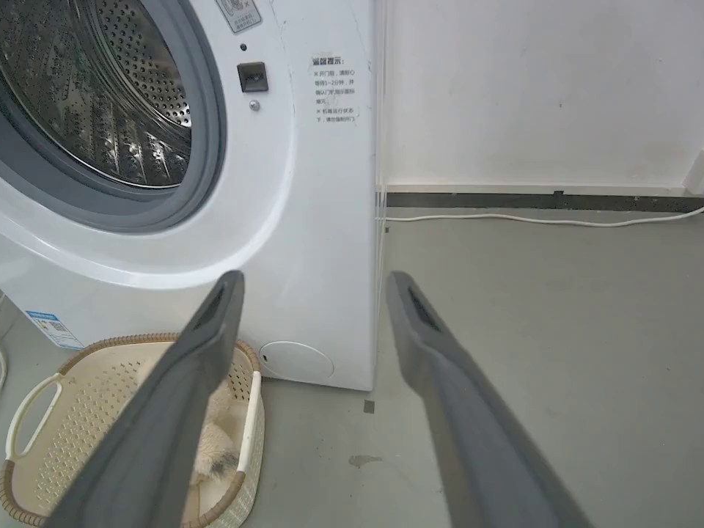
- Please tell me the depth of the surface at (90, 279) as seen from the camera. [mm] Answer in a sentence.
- Seen from the camera, the surface at (90, 279) lies at a depth of 455 millimetres.
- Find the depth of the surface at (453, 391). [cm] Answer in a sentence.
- Looking through the camera, the surface at (453, 391) is about 7.6 centimetres away.
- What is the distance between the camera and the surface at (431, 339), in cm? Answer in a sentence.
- The range from the camera to the surface at (431, 339) is 8.8 centimetres.
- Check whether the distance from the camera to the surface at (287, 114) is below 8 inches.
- No.
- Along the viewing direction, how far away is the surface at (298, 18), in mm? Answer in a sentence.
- The camera sees the surface at (298, 18) at a depth of 232 millimetres.
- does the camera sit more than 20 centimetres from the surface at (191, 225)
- Yes.
